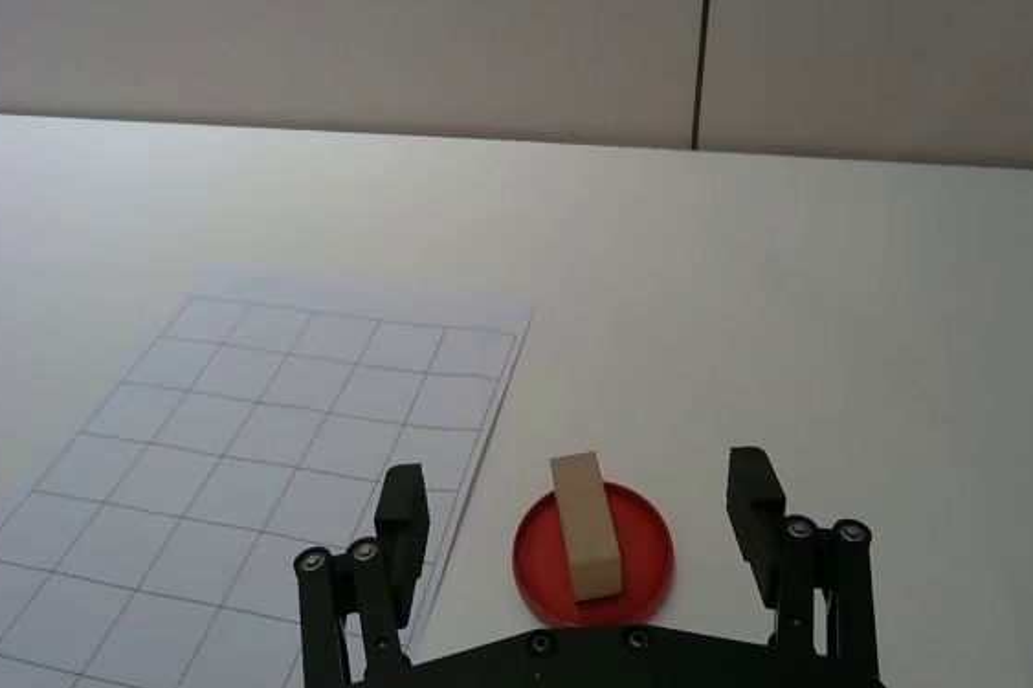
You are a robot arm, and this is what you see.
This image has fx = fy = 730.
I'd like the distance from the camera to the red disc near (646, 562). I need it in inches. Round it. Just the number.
11

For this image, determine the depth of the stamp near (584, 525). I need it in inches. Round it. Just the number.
10

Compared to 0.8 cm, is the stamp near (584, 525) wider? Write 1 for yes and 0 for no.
1

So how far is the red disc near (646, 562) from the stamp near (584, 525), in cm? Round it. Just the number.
4

